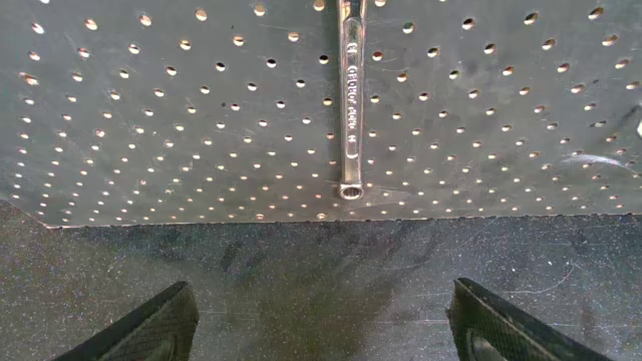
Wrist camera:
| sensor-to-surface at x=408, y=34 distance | 15 cm. |
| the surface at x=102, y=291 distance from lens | 27 cm. |
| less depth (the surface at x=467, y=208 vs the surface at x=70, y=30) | The surface at x=70, y=30. |
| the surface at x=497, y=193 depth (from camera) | 24 cm. |
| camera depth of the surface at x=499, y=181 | 23 cm. |
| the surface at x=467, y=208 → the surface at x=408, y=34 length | 16 cm. |
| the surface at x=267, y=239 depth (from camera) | 28 cm. |
